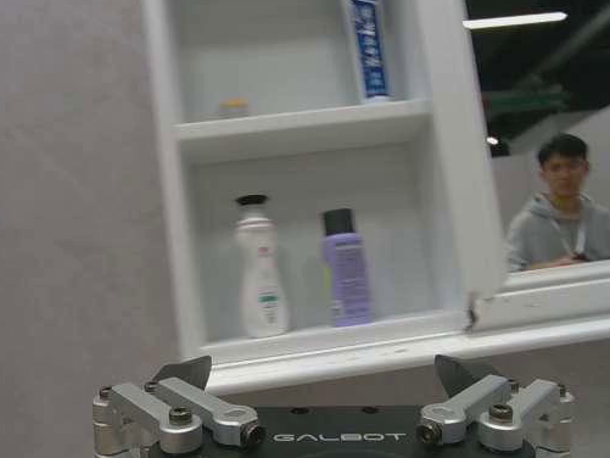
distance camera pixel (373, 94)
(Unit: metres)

Pixel (373, 94) sits about 0.541 metres away.

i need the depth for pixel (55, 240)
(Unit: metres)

Close to 0.545 metres.

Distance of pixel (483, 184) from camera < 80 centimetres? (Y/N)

Y

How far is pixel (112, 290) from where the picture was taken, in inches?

It's about 21.2 inches away.

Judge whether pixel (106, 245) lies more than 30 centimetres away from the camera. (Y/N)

Y

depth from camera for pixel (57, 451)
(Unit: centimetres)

I'd estimate 51.4 centimetres.

